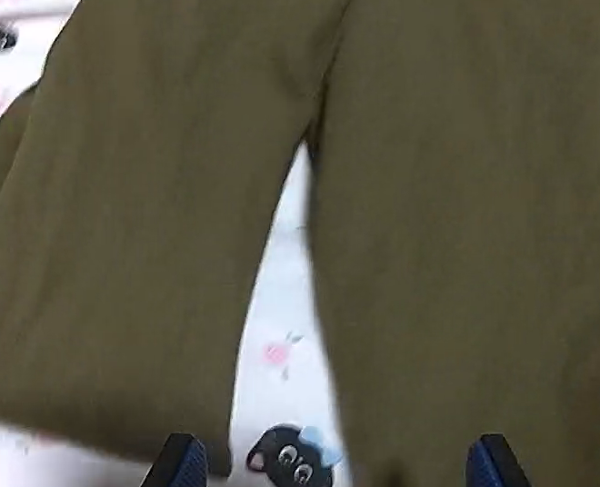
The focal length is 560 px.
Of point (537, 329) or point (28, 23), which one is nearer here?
point (537, 329)

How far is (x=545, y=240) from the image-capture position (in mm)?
224

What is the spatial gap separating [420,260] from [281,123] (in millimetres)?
78

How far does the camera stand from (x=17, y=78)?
25.1 cm

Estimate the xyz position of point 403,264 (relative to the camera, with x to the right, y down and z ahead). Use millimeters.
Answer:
(40, 8, 214)

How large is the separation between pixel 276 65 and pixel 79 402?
0.500 feet

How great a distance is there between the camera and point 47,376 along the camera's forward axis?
174 millimetres

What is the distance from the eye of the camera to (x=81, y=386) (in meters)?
0.175

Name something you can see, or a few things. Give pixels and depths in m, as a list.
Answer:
- olive-green garment [556,165]: 0.238 m

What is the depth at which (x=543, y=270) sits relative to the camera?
0.219m

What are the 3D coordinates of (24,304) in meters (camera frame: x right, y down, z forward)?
(-0.096, 0.019, 0.179)

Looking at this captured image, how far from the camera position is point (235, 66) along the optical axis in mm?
224

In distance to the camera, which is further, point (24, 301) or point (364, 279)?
point (364, 279)

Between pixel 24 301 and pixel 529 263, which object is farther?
pixel 529 263

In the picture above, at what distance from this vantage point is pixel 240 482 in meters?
0.192

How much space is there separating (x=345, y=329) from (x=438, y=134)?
0.095 m

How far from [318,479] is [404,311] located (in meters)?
0.071

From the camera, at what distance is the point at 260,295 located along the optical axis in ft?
0.720
